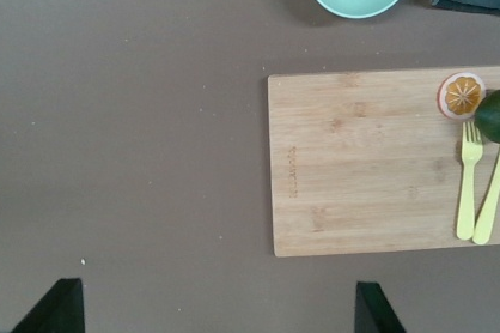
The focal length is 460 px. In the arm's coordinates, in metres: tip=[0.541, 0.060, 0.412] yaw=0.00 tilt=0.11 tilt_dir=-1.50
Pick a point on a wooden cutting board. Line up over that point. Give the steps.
Wooden cutting board: pixel (366, 163)
Going straight down, the gripper lands at: (239, 98)
Error right in the picture ≈ 0.157 m
Error up in the picture ≈ -0.082 m
Picture right, in the arm's axes = (cos(yaw), sin(yaw)) = (cos(0.00), sin(0.00)) = (1.000, 0.000)
Picture up, in the arm's axes = (-sin(yaw), cos(yaw)) = (0.000, 1.000)
Move = error right × picture right + error up × picture up = 0.157 × (1.000, 0.000) + (-0.082) × (0.000, 1.000) = (0.157, -0.082) m
Target = tip + move = (0.541, 0.060) + (0.157, -0.082) = (0.698, -0.022) m
Distance to move = √(0.157² + (-0.082)²) = 0.177 m
Lined up to begin with (within 0.02 m)? 0.177 ≥ 0.02, so no
